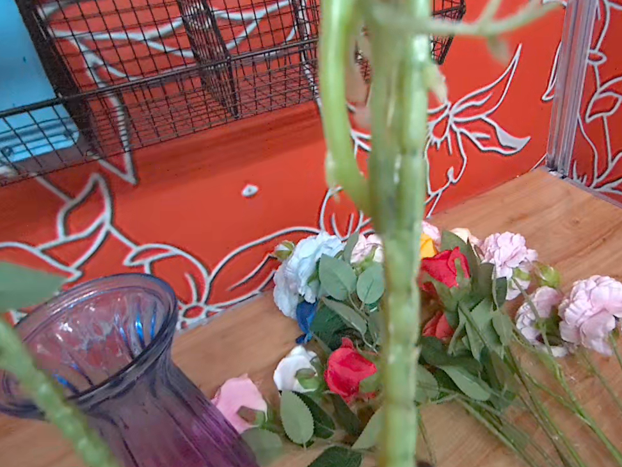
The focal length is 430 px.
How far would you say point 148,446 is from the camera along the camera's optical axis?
0.982ft

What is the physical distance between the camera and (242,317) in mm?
596

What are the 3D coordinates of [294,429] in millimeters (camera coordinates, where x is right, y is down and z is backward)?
(-12, 171, -410)

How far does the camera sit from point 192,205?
1.857ft

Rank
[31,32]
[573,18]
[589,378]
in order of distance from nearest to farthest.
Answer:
[31,32] → [589,378] → [573,18]

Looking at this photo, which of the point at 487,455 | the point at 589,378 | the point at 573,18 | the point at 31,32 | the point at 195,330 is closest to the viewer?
the point at 31,32

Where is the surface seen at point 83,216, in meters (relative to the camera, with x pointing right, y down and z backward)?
(-0.238, -0.016, -0.528)

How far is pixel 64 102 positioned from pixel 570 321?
0.449 meters

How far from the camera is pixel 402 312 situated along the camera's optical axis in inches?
2.70

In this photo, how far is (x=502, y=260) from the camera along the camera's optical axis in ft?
1.548

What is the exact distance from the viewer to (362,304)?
17.71 inches

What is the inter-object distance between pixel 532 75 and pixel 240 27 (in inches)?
19.20

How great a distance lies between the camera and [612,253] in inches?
21.17

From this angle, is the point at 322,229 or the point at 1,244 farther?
the point at 322,229

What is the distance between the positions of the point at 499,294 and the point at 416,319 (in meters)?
0.425

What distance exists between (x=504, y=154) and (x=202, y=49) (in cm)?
52.3

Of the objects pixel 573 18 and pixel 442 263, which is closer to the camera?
pixel 442 263

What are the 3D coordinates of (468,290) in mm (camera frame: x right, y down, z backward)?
(165, 55, -424)

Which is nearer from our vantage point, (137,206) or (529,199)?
(137,206)

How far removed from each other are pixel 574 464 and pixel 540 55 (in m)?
0.593

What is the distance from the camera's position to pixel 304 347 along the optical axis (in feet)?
1.634

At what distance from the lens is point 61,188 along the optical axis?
50.8 cm
